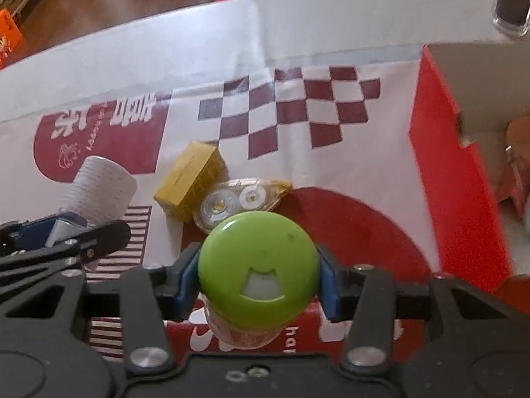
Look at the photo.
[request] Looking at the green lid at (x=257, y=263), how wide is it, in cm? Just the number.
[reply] 3.9
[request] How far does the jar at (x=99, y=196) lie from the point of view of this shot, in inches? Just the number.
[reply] 8.5
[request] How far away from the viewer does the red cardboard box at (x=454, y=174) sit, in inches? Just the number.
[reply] 8.9
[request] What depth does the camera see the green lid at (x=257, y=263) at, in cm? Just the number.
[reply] 11.1
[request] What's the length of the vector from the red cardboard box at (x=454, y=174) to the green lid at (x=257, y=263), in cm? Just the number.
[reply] 17.9
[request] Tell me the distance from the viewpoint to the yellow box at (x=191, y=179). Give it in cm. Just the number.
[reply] 32.0
